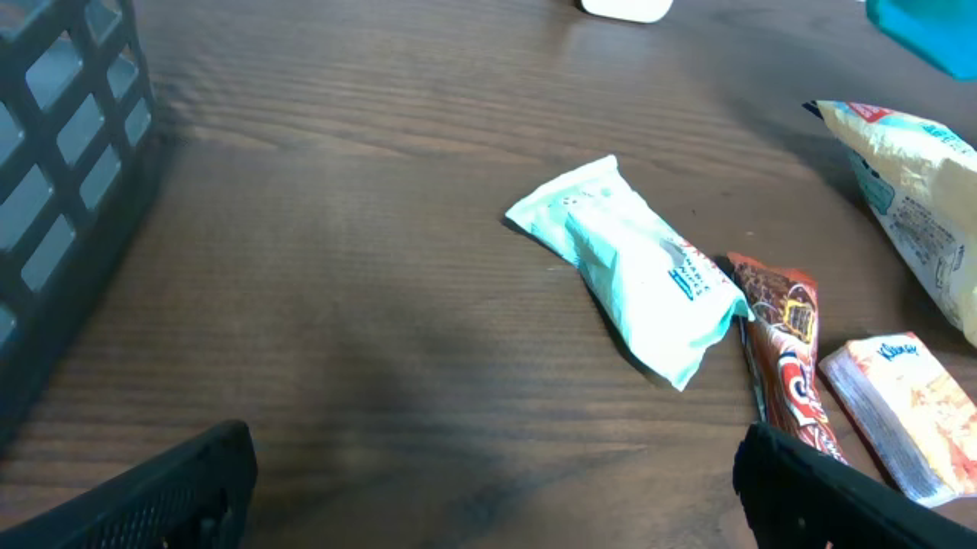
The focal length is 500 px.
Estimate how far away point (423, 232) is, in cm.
26.3
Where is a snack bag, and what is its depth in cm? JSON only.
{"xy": [669, 298], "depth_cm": 22.9}
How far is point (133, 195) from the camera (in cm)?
22.6
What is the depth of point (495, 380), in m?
0.222
